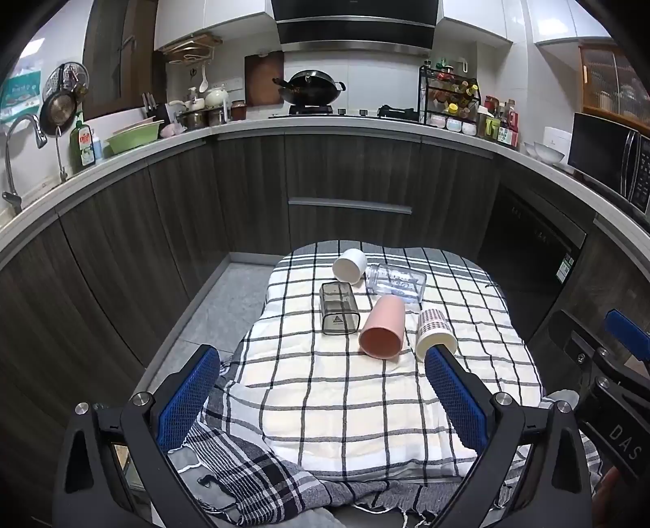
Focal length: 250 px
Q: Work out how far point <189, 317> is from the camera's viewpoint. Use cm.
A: 105.1
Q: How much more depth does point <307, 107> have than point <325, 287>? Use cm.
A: 51.5
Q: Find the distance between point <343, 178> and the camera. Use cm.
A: 104.6
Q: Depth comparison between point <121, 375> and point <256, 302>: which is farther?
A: point <256, 302>
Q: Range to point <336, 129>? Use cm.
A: 91.0
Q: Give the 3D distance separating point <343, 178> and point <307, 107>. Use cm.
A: 45.6
